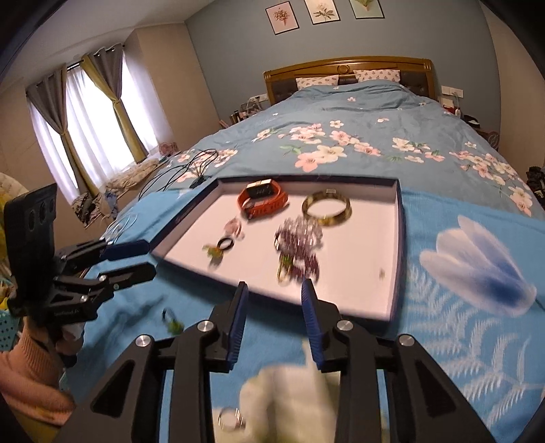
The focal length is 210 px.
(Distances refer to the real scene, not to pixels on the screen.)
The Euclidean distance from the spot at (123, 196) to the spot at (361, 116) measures 86 inches.
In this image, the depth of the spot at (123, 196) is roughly 69 inches.
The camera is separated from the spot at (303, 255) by 8 inches.
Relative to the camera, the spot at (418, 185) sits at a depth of 14 inches.
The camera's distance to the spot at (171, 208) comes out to 15 inches.
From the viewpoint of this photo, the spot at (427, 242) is 7 inches away.
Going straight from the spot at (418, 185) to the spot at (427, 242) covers 10 inches.
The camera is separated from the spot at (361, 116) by 35 inches.
